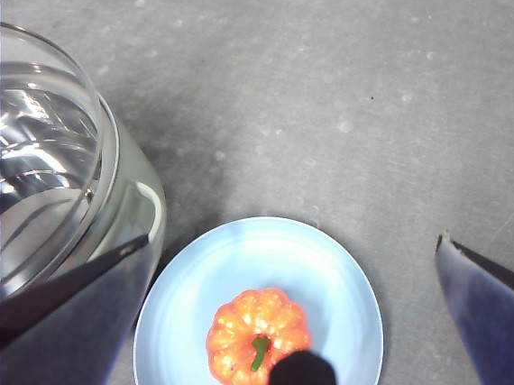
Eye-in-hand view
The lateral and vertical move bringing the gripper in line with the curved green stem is 2.4 centimetres to the left and 15.1 centimetres down.
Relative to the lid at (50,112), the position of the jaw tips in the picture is lower.
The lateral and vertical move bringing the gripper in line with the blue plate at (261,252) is 3.2 centimetres to the left and 14.3 centimetres down.
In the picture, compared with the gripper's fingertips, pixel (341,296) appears lower.
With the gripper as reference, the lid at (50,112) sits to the left.
